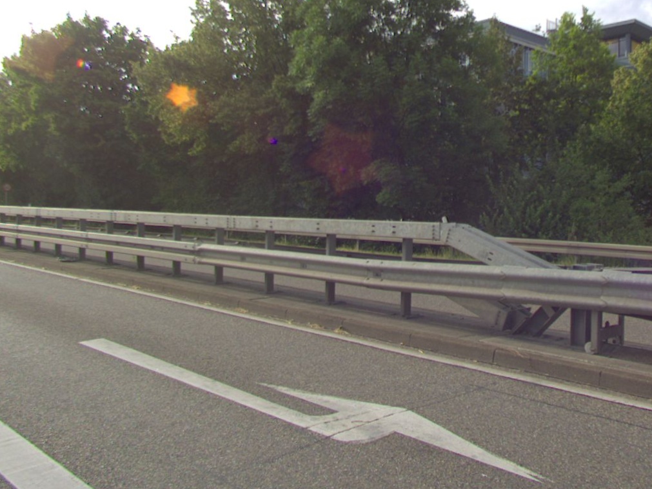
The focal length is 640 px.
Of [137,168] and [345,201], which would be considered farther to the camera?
[137,168]

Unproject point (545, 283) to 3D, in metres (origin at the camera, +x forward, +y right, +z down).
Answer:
(5.66, 1.99, 0.35)

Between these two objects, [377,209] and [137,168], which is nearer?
[377,209]

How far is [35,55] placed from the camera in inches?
1711

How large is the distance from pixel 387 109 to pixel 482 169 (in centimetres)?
926

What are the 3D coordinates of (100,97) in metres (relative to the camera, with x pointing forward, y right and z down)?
(42.30, -14.01, -9.10)

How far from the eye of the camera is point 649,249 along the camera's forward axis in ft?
54.0

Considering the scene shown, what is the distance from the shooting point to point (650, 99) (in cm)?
2533

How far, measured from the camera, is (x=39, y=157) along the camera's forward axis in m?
46.8

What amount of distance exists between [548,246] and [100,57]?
3767cm

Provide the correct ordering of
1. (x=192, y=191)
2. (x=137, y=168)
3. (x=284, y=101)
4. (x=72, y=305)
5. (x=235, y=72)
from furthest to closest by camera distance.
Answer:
(x=137, y=168) → (x=192, y=191) → (x=235, y=72) → (x=284, y=101) → (x=72, y=305)

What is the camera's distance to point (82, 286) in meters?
11.4

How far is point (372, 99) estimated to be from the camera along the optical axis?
2153 cm

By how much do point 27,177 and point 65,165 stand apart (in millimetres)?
7648

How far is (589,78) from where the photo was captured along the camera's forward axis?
31859mm

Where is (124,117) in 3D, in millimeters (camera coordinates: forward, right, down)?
(41653, -12398, -7726)

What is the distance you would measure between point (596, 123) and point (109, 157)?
94.3 feet

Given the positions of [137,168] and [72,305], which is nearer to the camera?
[72,305]

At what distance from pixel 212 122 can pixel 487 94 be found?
44.2ft

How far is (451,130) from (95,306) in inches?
606

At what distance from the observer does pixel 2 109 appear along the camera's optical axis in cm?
4804

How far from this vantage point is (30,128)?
43.2 m

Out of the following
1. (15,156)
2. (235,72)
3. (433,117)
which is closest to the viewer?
(433,117)
